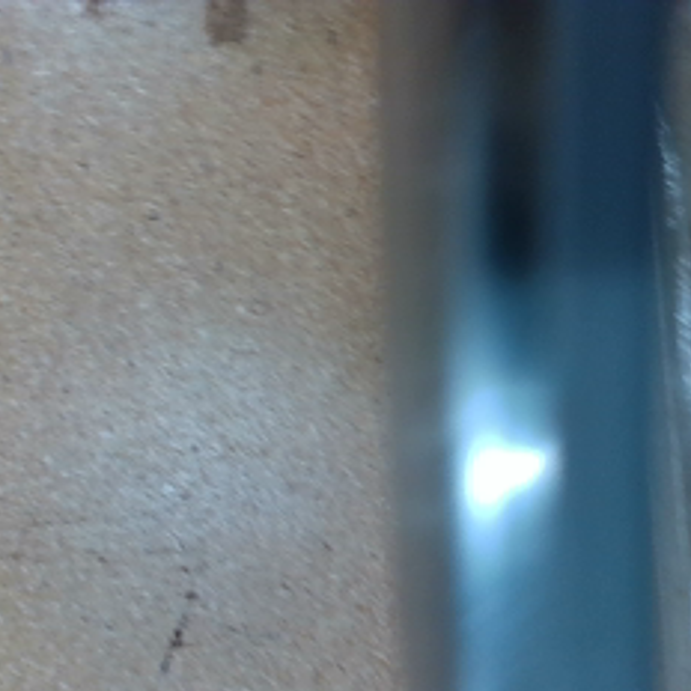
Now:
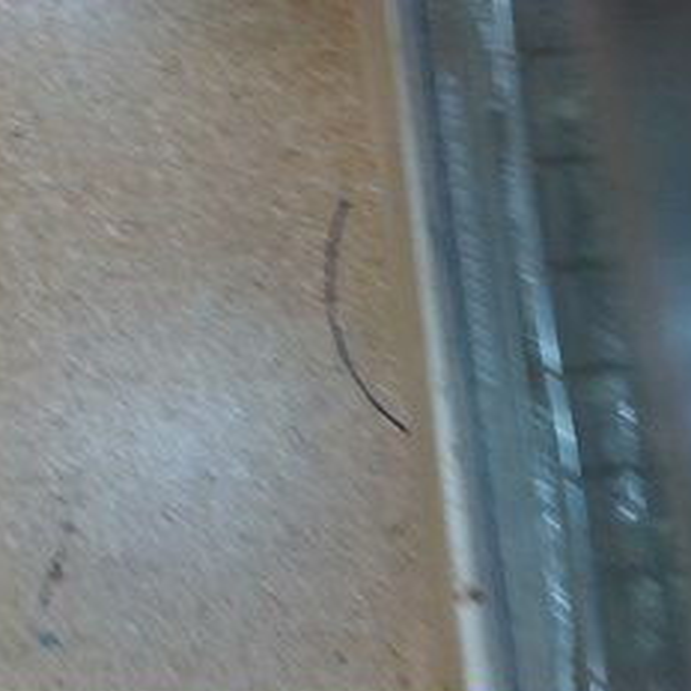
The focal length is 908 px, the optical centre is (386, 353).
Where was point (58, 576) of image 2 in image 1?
[178, 644]
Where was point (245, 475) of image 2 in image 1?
[361, 546]
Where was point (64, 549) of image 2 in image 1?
[185, 618]
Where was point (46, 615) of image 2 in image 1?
[165, 681]
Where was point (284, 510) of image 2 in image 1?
[397, 581]
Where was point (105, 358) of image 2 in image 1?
[230, 433]
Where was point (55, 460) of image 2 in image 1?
[179, 531]
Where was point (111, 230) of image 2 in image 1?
[240, 308]
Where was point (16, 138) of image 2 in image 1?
[151, 218]
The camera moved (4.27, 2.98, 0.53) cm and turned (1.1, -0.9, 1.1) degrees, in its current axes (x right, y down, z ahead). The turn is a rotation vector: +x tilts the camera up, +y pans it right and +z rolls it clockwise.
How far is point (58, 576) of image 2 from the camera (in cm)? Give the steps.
Match in image 1: (178, 644)
Lens distortion: small
Without the rotation = (178, 644) rotated by (-1.1, 0.9, -1.1) degrees = (197, 666)
Disparity in x = 197 - 58 = 139 px
Pixels from centre = 197 - 386 = -189 px
Depth = (focal length * move right - pixels from centre * move ahead) / disparity = (908 * 4.27 - (-189) * 0.53) / 139 = (3877.16 - (-100.17)) / 139 = 3977.33 / 139 = 28.6 cm
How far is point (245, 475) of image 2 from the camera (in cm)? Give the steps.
Match in image 1: (361, 546)
Lens distortion: small
Without the rotation = (361, 546) rotated by (-1.1, 0.9, -1.1) degrees = (379, 565)
Disparity in x = 379 - 245 = 134 px
Pixels from centre = 379 - 386 = -7 px
Depth = (focal length * move right - pixels from centre * move ahead) / disparity = (908 * 4.27 - (-7) * 0.53) / 134 = (3877.16 - (-3.71)) / 134 = 3880.87 / 134 = 29.0 cm
